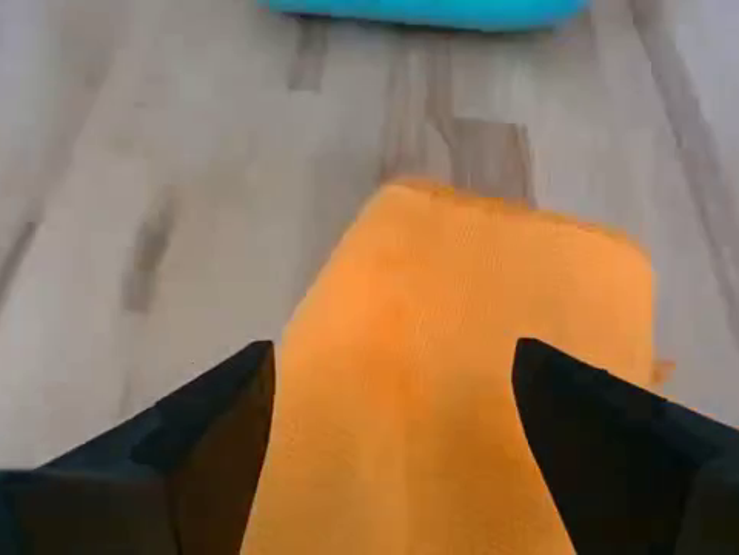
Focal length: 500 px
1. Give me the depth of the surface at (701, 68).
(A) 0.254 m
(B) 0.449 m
A
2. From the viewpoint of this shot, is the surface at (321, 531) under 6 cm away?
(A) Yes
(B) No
B
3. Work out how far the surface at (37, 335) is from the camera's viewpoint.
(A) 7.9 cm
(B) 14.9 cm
B
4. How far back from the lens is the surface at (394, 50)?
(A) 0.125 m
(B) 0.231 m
B
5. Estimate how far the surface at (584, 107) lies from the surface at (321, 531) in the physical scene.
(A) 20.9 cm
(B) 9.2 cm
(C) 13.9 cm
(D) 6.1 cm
A
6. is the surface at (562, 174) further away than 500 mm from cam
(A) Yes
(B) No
B
